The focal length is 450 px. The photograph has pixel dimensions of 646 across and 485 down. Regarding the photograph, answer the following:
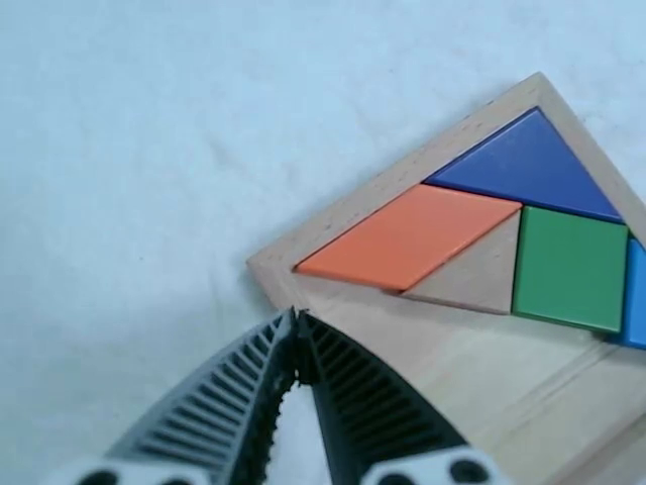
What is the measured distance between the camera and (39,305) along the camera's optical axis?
14.1 cm

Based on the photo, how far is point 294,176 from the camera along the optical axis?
15.4 cm

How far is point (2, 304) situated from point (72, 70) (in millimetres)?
80

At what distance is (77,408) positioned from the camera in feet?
0.450

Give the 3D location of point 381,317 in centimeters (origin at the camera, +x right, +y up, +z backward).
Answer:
(1.8, -2.4, -14.6)

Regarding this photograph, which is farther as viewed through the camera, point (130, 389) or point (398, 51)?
point (398, 51)

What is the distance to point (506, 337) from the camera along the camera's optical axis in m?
0.147

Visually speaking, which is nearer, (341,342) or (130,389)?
(341,342)

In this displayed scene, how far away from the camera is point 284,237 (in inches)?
5.59

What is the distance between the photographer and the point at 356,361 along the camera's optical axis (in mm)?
105

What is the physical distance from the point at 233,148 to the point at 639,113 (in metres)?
0.147

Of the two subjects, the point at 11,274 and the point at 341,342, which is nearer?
the point at 341,342

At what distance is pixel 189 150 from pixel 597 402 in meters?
0.155

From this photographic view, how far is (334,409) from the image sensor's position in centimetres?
9.4

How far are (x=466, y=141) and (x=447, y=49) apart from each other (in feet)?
0.132

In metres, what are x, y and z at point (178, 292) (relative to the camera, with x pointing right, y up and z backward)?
(-0.046, -0.016, -0.145)

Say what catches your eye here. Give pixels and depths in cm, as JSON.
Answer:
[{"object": "tray", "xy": [485, 354], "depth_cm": 14.6}, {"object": "green square", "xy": [571, 265], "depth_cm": 14.3}, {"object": "orange parallelogram", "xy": [410, 237], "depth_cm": 14.2}, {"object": "dark blue triangle", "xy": [530, 167], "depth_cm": 14.9}]

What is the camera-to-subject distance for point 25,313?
14.1cm
